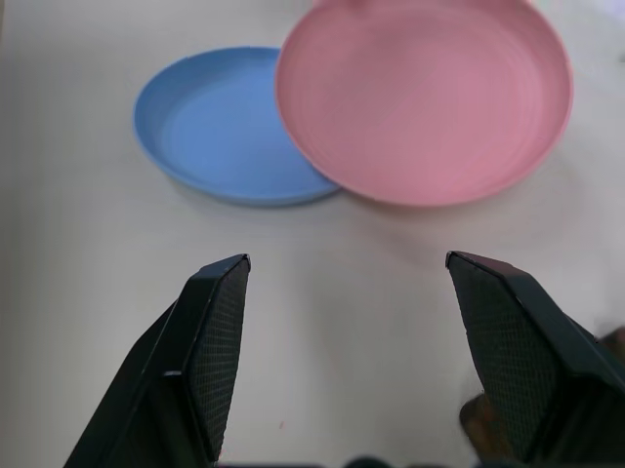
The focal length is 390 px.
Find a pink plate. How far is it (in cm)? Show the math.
Location: (387, 116)
Endpoints: (278, 102), (571, 102)
Apparent size = 571 - 278 = 293 px
Physical size ≈ 19.2 cm
Depth = focal length * physical size / apparent size = 390 * 19.2 / 293 = 25.6 cm
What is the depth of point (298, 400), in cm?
18.1
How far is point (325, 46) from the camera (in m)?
0.283
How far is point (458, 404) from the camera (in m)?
0.188
